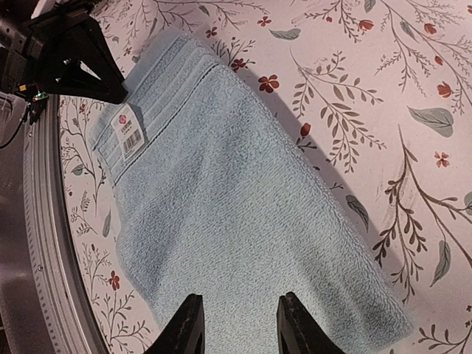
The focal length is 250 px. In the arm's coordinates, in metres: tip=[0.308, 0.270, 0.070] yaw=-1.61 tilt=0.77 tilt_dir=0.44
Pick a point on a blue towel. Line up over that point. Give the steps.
Blue towel: at (230, 220)
Going straight down, the gripper lands at: (276, 281)
Error right in the image ≈ -0.029 m
Error up in the image ≈ 0.038 m
Image right, in the arm's axes = (cos(yaw), sin(yaw)) = (cos(-1.61), sin(-1.61)) = (-0.039, -0.999)
Image up, in the arm's axes = (-sin(yaw), cos(yaw)) = (0.999, -0.039)
Move = error right × image right + error up × image up = -0.029 × (-0.039, -0.999) + 0.038 × (0.999, -0.039) = (0.039, 0.027) m
New position = tip + move = (0.308, 0.270) + (0.039, 0.027) = (0.347, 0.297) m
Distance to move = √(0.039² + 0.027²) = 0.047 m
Lined up to begin with (within 0.02 m)? 0.047 ≥ 0.02, so no
